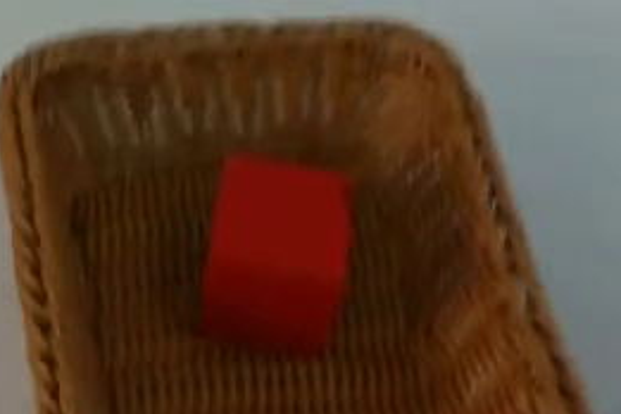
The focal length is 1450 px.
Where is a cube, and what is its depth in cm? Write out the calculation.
Pixel: (279, 241)
Opposite edges: (264, 348), (293, 165)
Apparent size = √((293 − 264)² + (348 − 165)²) = 185 px
Real size ≈ 6.9 cm
Depth = focal length × real size / apparent size = 1450 × 6.9 / 185 = 54.1 cm
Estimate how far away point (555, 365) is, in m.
0.504
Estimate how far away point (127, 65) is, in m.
0.570
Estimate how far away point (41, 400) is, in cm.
47.8
